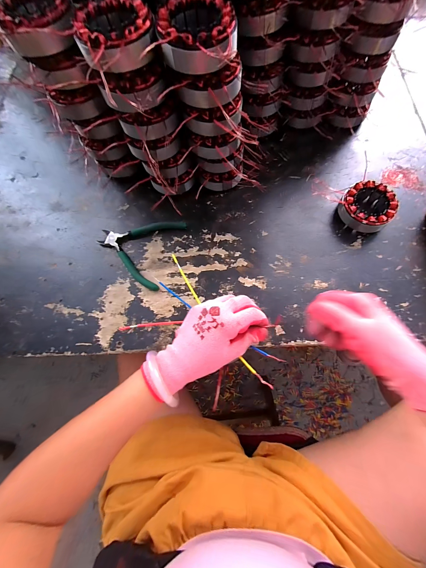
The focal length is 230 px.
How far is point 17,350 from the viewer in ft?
1.206

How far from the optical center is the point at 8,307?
0.382 meters

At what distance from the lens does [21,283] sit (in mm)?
395

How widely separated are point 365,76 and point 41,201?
2.063ft

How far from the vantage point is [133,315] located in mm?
368

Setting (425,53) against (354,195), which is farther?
(425,53)

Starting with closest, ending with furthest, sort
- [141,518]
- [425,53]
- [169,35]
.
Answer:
[169,35] → [141,518] → [425,53]

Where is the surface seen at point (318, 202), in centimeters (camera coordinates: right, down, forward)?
(19.7, -15.3, 40.4)

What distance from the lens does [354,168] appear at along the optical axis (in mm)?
423

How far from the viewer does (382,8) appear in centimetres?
28.9

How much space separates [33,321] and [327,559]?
0.511 m

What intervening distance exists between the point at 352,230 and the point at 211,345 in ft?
1.071

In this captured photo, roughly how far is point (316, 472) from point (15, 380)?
1.093 m

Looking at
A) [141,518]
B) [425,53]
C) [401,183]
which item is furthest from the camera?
[425,53]

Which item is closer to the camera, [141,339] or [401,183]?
[141,339]

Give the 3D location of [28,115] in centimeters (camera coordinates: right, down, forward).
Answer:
(-40.2, -37.2, 50.8)

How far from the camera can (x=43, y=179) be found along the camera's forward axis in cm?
46.4

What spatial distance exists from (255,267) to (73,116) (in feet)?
1.188

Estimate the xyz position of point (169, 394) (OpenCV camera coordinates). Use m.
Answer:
(-0.046, 0.121, 0.259)

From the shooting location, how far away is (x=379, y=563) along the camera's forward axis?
28.6 cm

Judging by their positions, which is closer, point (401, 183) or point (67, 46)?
point (67, 46)

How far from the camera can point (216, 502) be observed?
30.2cm

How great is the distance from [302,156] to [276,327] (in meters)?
0.356
